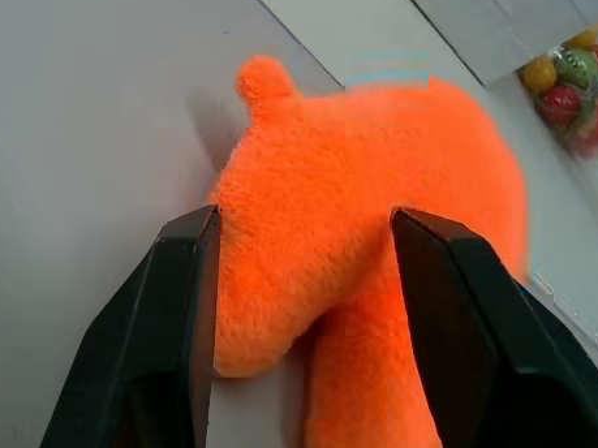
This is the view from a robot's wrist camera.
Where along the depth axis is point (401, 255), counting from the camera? 10.6 cm.
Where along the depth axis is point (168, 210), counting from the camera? 11.2 cm.
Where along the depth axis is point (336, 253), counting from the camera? 10.8 cm.
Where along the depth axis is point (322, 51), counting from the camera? 20.0 cm.
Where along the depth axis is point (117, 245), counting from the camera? 10.4 cm.
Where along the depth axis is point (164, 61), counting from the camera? 13.4 cm.
